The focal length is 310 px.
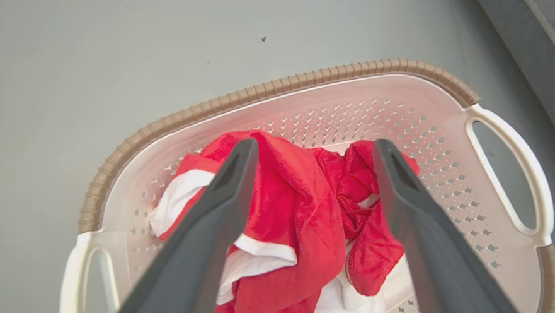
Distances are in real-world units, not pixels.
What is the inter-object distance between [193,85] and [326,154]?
19.0 centimetres

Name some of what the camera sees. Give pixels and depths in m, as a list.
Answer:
- clothing [295,205]: 0.232 m
- basket [302,82]: 0.222 m

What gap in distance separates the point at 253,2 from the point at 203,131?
27.6 centimetres

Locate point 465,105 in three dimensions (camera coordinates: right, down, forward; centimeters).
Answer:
(15.1, -4.0, 22.5)

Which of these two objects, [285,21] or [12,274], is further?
[285,21]

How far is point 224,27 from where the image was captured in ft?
1.353

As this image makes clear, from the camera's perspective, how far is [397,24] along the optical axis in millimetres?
423

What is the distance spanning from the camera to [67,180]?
36.1 centimetres

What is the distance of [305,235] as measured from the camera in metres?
0.221

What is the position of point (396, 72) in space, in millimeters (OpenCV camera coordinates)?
(97, -68, 235)

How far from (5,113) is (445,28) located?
58.0cm

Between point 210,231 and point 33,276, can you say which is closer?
point 210,231

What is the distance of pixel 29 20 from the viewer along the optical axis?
407mm

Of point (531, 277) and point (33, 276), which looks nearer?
point (531, 277)

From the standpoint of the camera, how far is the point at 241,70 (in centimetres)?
39.7

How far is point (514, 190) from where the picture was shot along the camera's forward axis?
36.5 cm

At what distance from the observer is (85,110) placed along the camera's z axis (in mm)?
380

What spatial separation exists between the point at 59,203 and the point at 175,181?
0.685 feet
